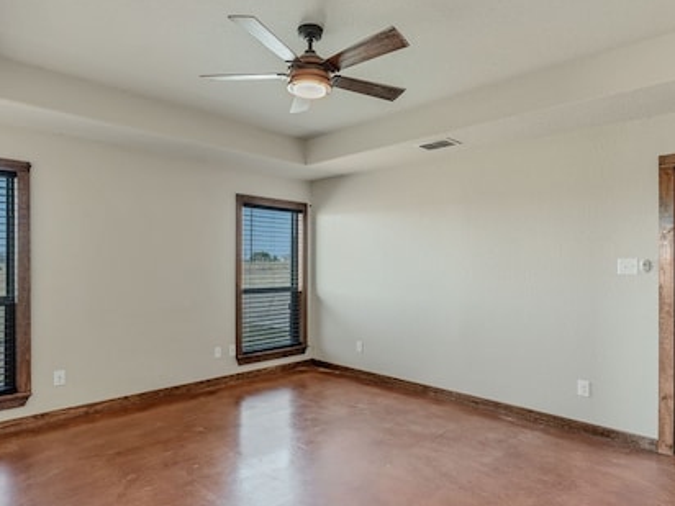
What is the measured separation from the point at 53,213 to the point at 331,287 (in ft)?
10.3

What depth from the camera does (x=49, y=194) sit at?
3938 millimetres

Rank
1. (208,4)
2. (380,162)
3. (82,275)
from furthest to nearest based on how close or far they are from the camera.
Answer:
(380,162) > (82,275) > (208,4)

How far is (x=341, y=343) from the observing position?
573 centimetres

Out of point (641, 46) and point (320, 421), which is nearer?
point (641, 46)

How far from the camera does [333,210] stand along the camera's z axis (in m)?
5.85

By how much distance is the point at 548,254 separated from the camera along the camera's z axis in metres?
3.97

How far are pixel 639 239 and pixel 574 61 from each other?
55.1 inches

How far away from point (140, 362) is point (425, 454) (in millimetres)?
2843

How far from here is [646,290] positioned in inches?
134

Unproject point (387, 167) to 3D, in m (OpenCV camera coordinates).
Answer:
(0.57, -0.96, 5.25)

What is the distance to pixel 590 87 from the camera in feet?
10.1

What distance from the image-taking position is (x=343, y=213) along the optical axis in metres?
5.74

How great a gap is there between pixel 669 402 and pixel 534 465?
1.11m

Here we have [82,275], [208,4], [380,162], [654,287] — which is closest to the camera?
[208,4]

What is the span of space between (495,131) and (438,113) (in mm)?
501

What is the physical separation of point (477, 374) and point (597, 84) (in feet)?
8.76

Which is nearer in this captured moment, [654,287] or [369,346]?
[654,287]

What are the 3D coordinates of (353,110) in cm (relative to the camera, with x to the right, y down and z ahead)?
(14, -127, 418)

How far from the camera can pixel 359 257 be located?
18.2ft

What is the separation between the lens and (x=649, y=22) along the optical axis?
2656mm

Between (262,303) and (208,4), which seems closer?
(208,4)

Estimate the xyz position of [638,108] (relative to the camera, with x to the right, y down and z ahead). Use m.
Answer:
(2.11, -1.01, 3.25)
